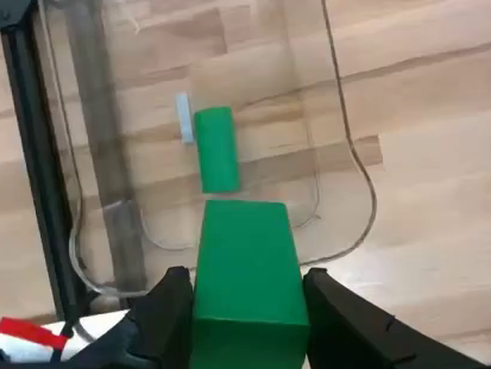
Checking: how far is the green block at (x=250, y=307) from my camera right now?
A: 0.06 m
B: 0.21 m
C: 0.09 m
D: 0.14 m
C

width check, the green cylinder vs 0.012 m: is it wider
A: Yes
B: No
A

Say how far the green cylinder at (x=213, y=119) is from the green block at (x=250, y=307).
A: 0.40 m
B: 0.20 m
B

